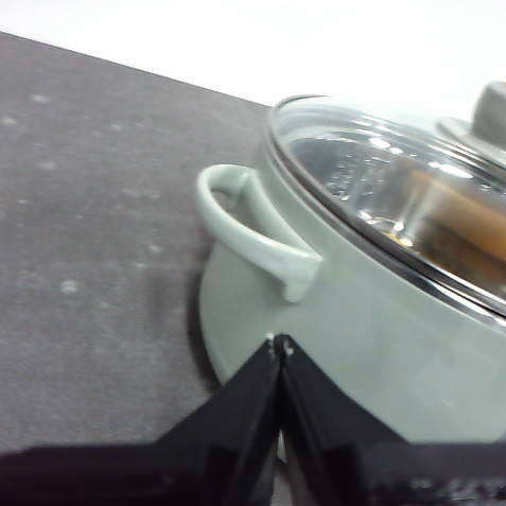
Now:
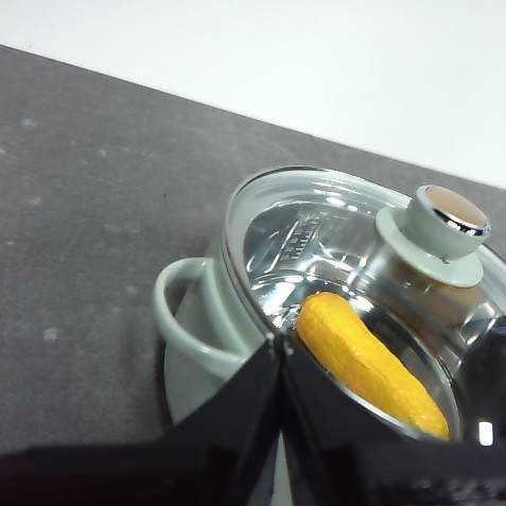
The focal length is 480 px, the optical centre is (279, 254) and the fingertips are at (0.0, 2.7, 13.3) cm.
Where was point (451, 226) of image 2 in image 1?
out of view
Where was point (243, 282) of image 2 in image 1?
[301, 175]
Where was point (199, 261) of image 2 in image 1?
[241, 171]
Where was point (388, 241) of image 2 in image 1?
[459, 141]
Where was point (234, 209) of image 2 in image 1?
[277, 123]
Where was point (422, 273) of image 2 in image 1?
[503, 167]
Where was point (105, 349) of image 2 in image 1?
[130, 302]
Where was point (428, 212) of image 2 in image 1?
out of view
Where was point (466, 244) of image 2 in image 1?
out of view
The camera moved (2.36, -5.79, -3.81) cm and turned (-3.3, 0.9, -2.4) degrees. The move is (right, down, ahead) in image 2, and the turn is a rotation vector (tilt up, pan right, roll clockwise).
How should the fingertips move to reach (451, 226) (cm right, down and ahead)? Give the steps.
Same point in image 1: out of view, so can't triangulate
Estimated depth ≈ 25.5 cm
Right of the camera = (x − centre x) × depth ÷ focal length = (451 − 279) × 25.5 ÷ 480 = 9.1 cm
Down from the camera = (y − centre y) × depth ÷ focal length = (226 − 254) × 25.5 ÷ 480 = -1.5 cm
From the fingertips = (right, down, depth) − fingertips = (9.1, -1.5, 25.5) − (0.0, 2.7, 13.3) = (9.1, -4.2, 12.2) cm
Would closing now pinch that exact spot? no
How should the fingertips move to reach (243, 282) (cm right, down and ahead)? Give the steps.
Same point in image 1: (301, 175)
Lens distortion: small
Corrected for the turn = (301, 175) rotated by (3.3, -0.9, 2.4) degrees = (298, 147)
Shift in y = 147 − 282 = -135 px
Pixels from centre = 147 − 254 = -107 px
Depth = (focal length × move down − pixels from centre × move ahead) ÷ shift = (480 × (-5.79) − (-107) × (-3.81)) ÷ (-135) = (-2779.2 − 407.67) ÷ (-135) = -3186.87 ÷ (-135) = 23.6 cm
Right of the camera = (x − centre x) × depth ÷ focal length = (243 − 279) × 23.6 ÷ 480 = -1.8 cm
Down from the camera = (y − centre y) × depth ÷ focal length = (282 − 254) × 23.6 ÷ 480 = 1.4 cm
From the fingertips = (right, down, depth) − fingertips = (-1.8, 1.4, 23.6) − (0.0, 2.7, 13.3) = (-1.8, -1.3, 10.3) cm
Would closing now pinch that exact spot? no
